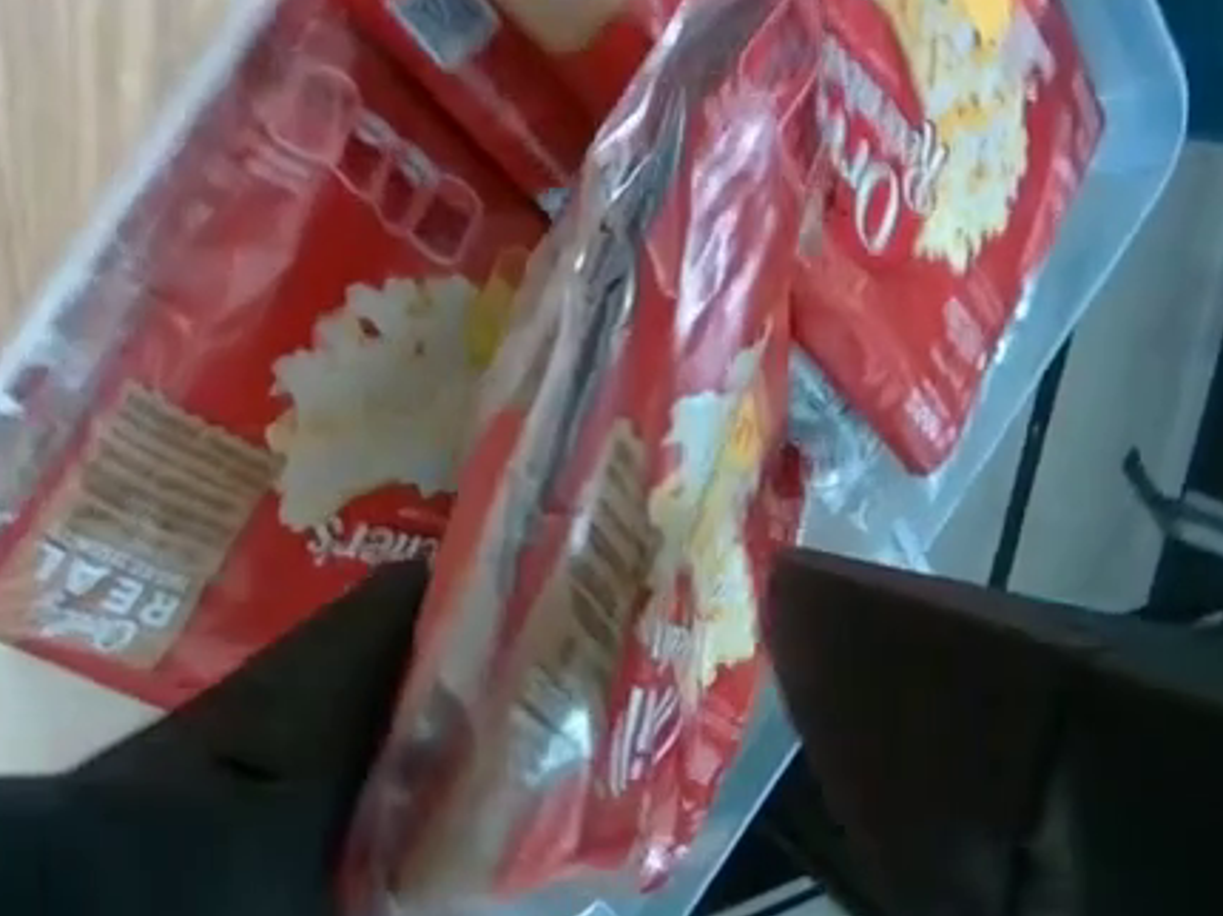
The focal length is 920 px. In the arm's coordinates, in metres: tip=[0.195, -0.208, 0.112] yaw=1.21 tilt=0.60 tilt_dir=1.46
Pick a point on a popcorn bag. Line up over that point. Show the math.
Popcorn bag: at (587, 570)
Spot straight below the gripper: (596, 598)
Offset right in the picture ≈ -0.006 m
Offset up in the picture ≈ 0.007 m
Picture right, in the arm's axes = (cos(yaw), sin(yaw)) = (cos(1.21), sin(1.21)) = (0.353, 0.936)
Picture up, in the arm's axes = (-sin(yaw), cos(yaw)) = (-0.936, 0.353)
Move = offset right × picture right + offset up × picture up = -0.006 × (0.353, 0.936) + 0.007 × (-0.936, 0.353) = (-0.009, -0.003) m
Target = tip + move = (0.195, -0.208) + (-0.009, -0.003) = (0.186, -0.211) m
Distance to move = √((-0.009)² + (-0.003)²) = 0.009 m
Already lined up (within 0.02 m)? 0.009 < 0.02, so yes
